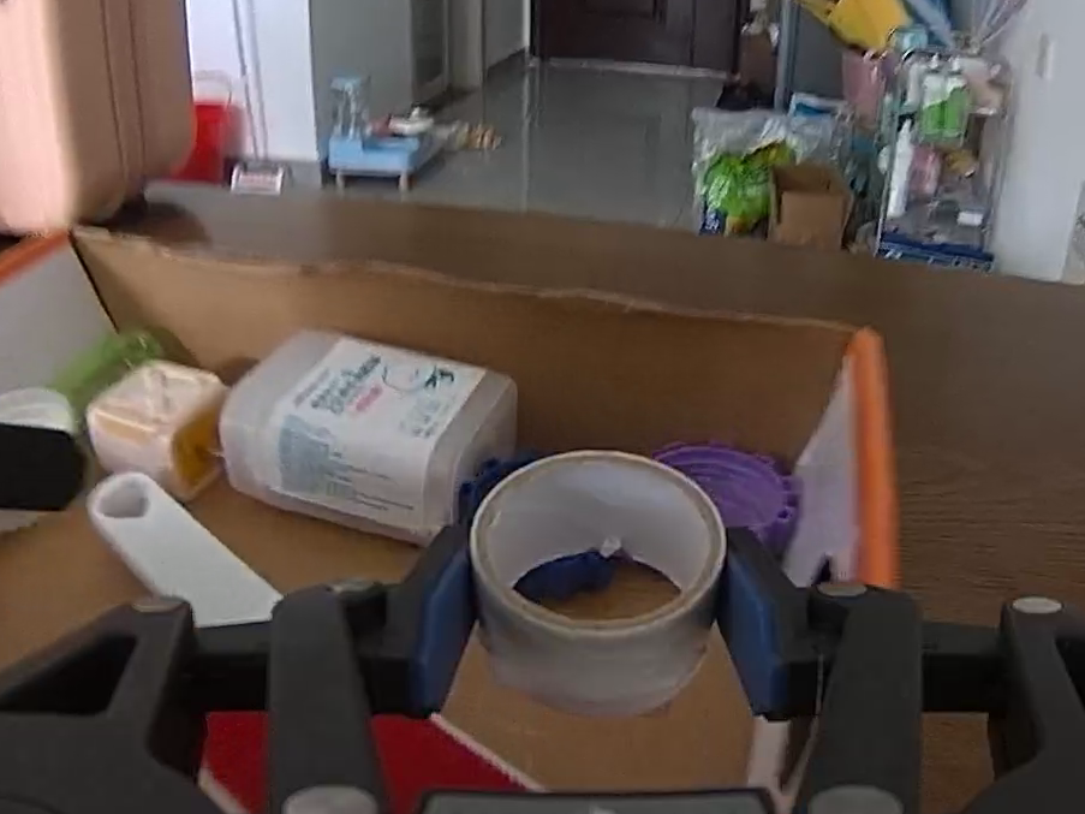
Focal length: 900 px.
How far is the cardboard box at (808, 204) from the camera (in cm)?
220.4
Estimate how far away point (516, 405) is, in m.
0.299
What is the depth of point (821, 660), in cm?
8.9
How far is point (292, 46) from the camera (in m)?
2.600
